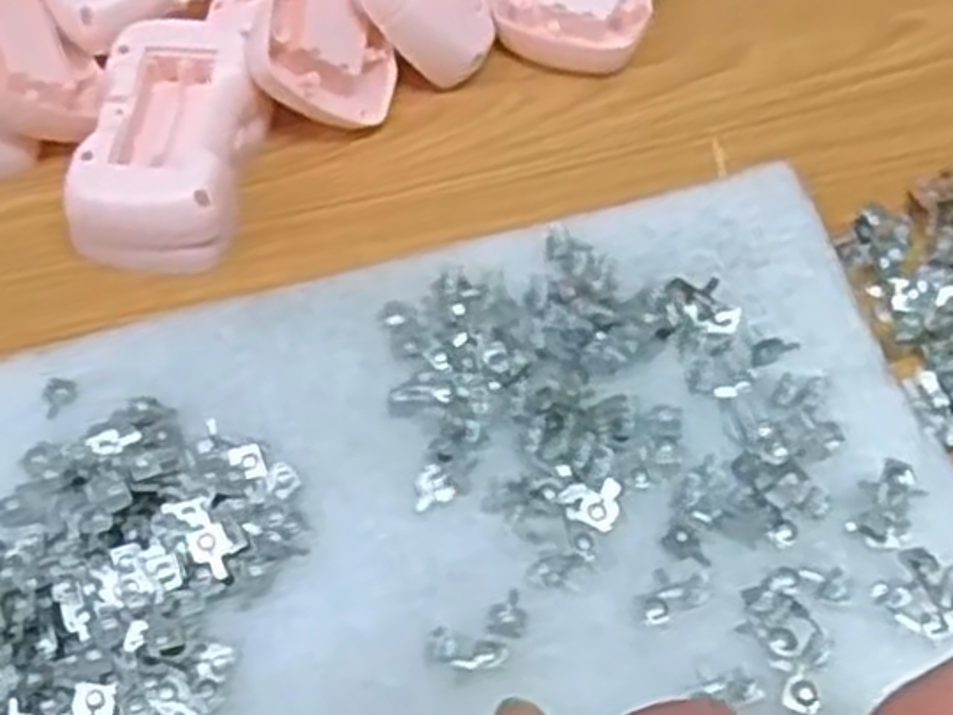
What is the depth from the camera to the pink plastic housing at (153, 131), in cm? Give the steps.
Opposite edges: (164, 18), (164, 274)
Physical span across the view ≈ 8.6 cm
Span in the image = 274 − 18 = 256 px
Focal length ≈ 1220 px
Depth = focal length × physical span / span in the image = 1220 × 8.6 / 256 = 41.0 cm
